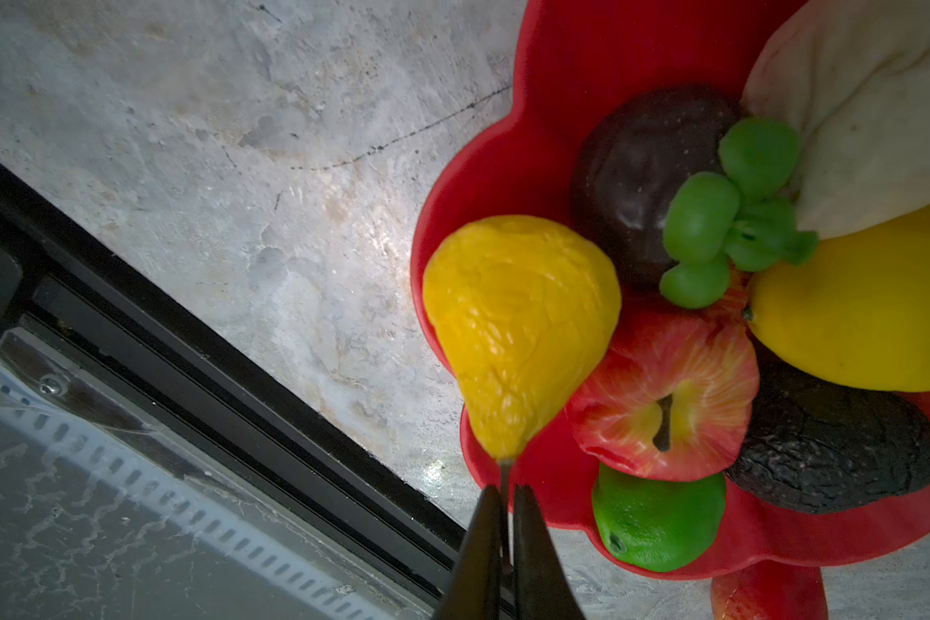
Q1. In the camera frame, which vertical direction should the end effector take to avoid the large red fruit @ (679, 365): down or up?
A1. Down

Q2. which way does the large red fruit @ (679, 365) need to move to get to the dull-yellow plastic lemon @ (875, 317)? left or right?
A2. Right

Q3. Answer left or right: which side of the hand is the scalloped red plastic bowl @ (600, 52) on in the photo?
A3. Right

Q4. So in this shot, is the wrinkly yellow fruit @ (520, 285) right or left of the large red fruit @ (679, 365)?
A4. Left

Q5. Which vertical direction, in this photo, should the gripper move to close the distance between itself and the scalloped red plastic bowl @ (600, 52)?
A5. Up

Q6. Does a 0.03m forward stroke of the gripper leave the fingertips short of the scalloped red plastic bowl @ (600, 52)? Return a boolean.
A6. True

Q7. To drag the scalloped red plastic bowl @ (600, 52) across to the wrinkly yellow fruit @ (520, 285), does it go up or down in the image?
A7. Down

